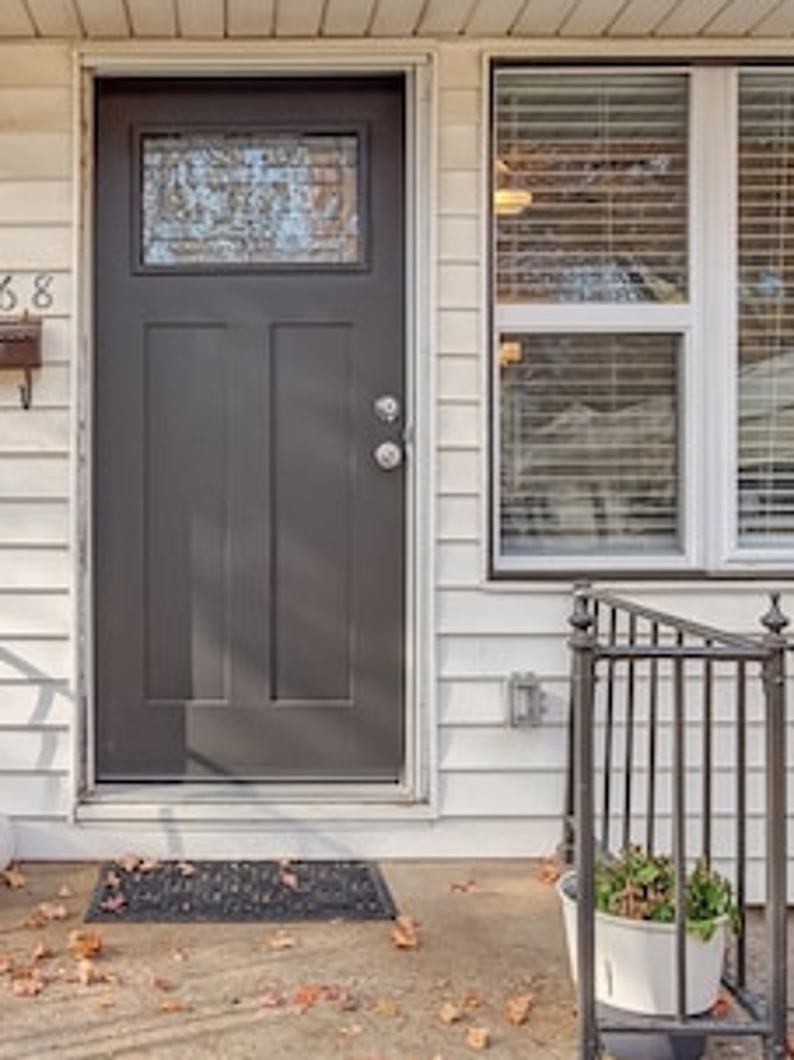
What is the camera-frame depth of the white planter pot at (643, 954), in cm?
197.9
